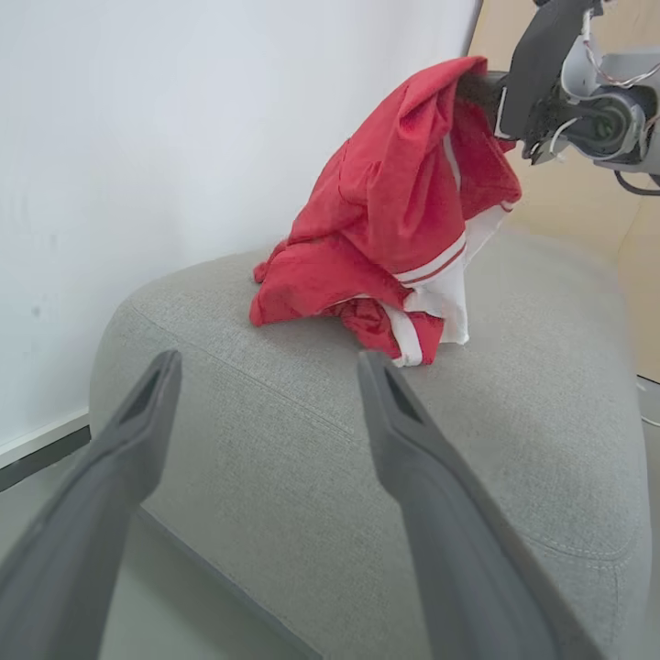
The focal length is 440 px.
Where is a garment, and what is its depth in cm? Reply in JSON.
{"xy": [414, 195], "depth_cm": 33.1}
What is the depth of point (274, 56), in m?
0.684
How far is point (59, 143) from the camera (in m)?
0.481
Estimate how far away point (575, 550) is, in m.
0.300
